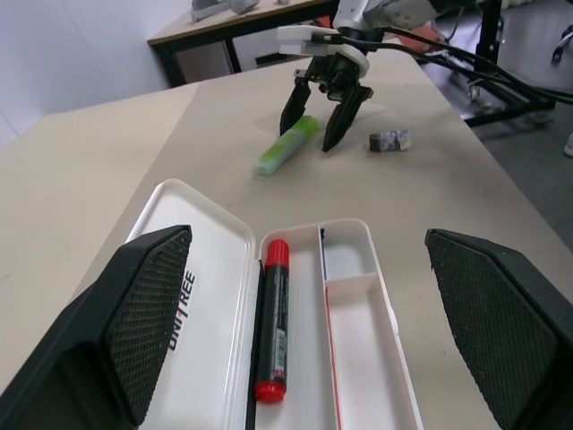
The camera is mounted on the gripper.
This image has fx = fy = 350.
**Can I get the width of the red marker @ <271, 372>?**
1.5 cm

